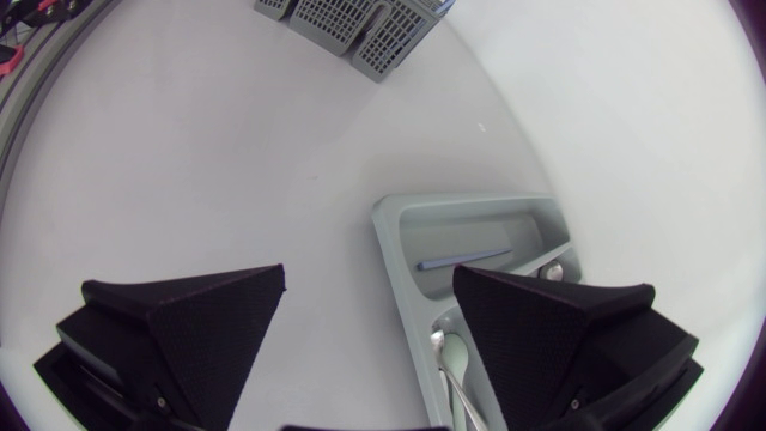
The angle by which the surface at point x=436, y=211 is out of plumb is 8 degrees.
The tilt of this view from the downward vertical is 43 degrees.
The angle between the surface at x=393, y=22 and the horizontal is 89 degrees.
